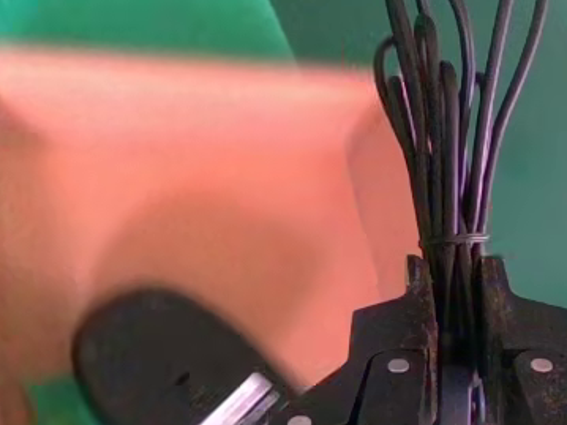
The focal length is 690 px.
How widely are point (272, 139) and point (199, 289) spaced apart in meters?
0.087

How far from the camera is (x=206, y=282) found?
11.62 inches

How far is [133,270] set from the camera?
288 millimetres

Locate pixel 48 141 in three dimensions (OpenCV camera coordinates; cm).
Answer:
(-9.3, -2.8, 30.3)

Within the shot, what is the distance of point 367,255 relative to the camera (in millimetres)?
330

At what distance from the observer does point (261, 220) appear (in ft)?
1.049

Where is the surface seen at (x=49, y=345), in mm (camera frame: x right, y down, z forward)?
(-83, 48, 263)

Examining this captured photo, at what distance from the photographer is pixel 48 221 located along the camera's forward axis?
0.936 feet

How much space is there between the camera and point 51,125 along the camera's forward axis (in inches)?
12.01

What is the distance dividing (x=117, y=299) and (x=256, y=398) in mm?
64

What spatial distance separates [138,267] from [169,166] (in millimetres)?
52

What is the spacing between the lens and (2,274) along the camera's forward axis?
0.269 meters

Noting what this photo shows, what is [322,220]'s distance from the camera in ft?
1.086

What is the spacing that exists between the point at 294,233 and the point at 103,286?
0.087 m
